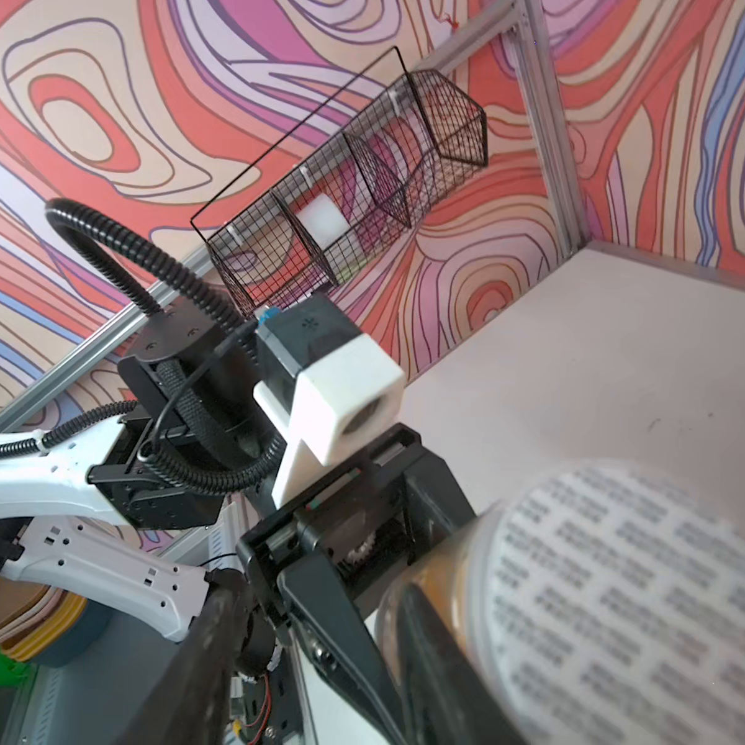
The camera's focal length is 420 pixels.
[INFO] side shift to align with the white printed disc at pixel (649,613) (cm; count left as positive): -4.8
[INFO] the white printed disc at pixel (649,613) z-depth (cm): 6.1
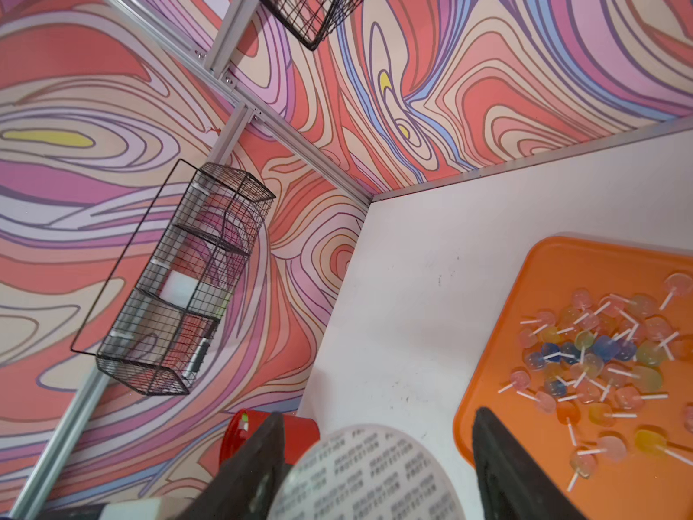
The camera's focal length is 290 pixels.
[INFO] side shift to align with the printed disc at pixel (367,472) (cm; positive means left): +0.5
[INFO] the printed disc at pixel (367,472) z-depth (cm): 8.0
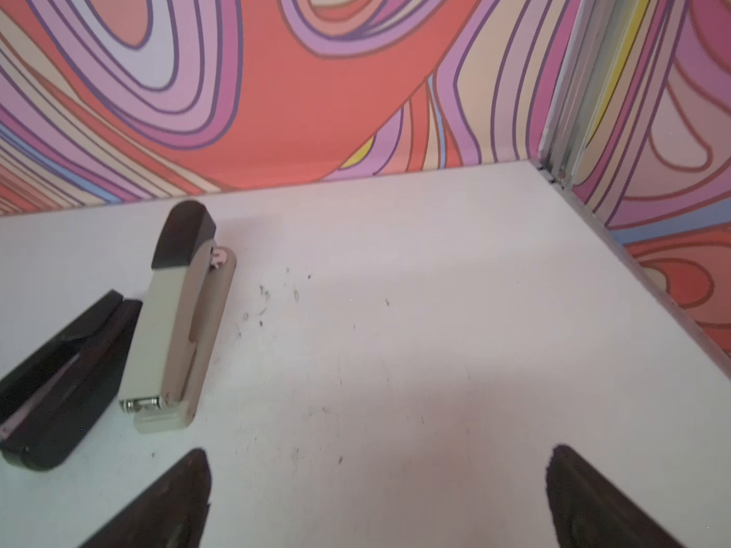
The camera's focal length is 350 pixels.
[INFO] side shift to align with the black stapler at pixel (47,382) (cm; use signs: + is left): +20.6
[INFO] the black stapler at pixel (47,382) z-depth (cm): 21.2
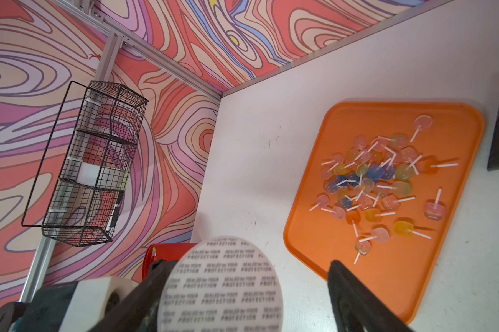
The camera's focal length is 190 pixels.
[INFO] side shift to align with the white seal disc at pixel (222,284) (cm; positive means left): +1.3
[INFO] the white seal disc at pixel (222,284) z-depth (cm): 8.2
